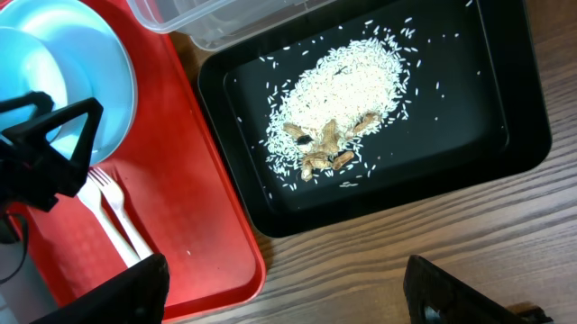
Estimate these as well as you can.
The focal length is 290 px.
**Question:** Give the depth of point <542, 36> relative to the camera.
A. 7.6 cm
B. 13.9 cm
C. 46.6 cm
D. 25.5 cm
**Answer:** D

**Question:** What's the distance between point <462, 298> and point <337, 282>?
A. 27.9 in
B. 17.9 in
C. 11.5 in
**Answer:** C

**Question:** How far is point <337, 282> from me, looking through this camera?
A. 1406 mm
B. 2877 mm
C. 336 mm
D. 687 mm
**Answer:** C

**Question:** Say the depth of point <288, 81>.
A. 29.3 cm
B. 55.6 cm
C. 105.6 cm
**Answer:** A

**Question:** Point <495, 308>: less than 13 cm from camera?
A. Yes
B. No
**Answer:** A

